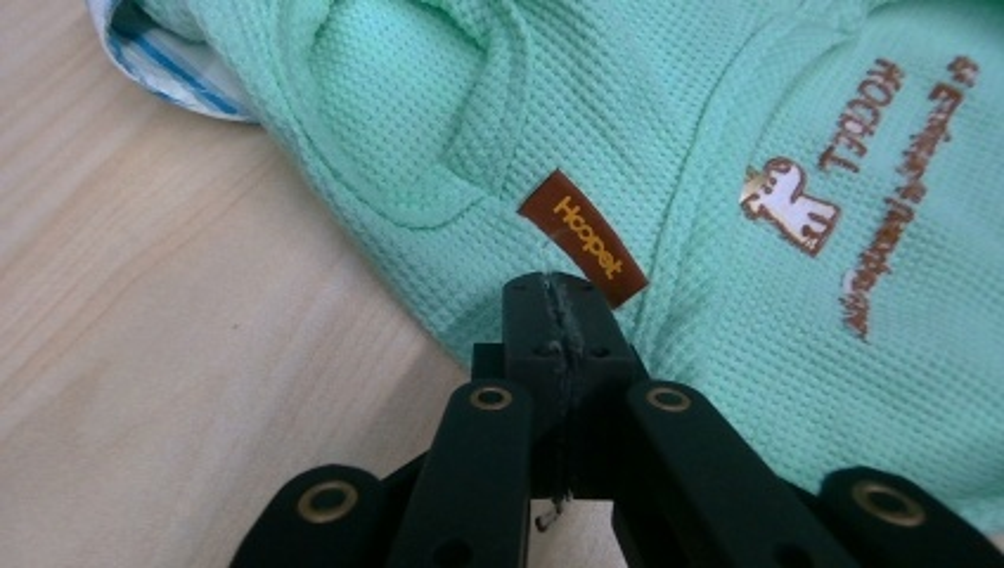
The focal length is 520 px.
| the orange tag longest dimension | 3.0cm. |
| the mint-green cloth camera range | 11.8cm. |
